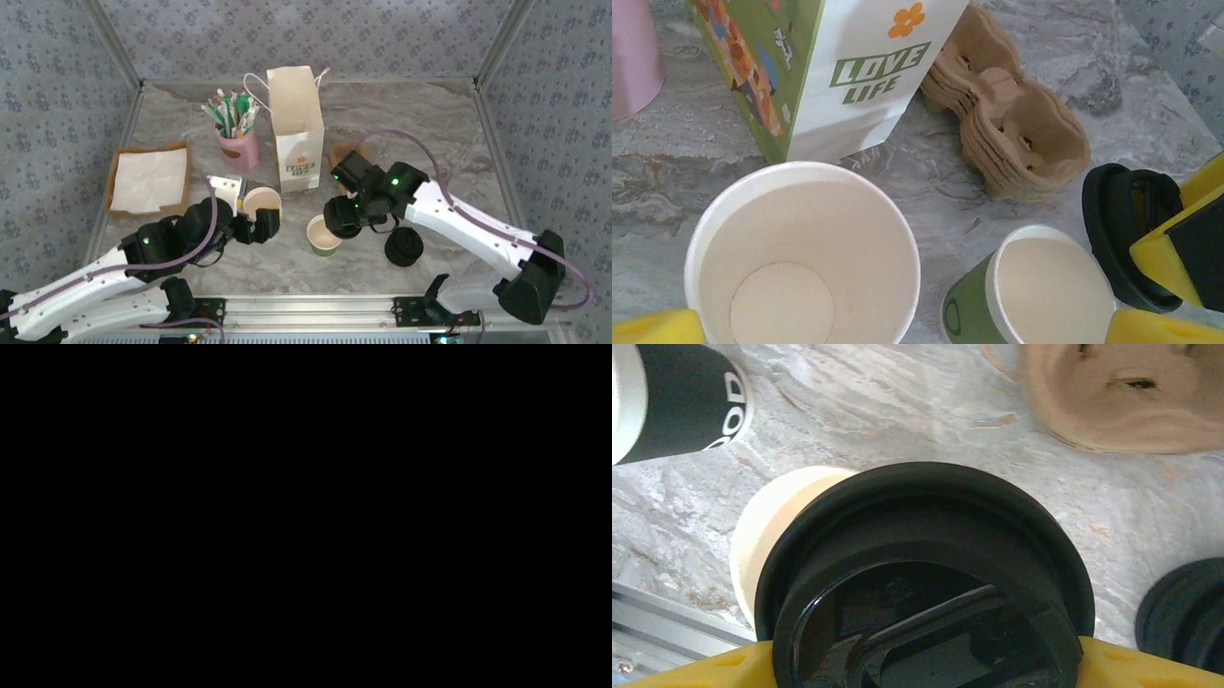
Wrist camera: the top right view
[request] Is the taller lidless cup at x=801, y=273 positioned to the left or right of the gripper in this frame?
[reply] left
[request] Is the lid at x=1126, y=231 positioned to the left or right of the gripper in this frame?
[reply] right
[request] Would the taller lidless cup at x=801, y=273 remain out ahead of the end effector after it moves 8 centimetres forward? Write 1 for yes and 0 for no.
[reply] 1
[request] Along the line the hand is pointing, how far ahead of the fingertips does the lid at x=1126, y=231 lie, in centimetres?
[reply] 11.0
